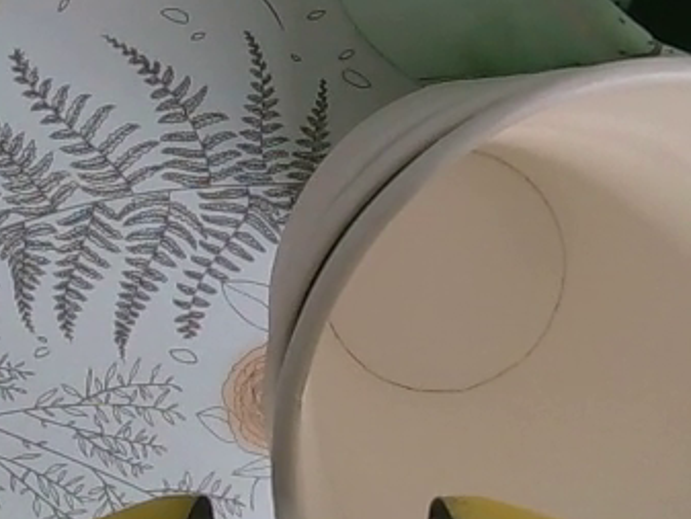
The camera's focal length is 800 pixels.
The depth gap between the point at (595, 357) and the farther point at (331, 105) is 0.079 m.
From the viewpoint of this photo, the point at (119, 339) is 0.262 m away.
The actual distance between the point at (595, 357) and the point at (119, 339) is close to 0.155 m.
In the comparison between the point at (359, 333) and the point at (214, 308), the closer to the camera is the point at (359, 333).
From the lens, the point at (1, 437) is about 0.264 m away.
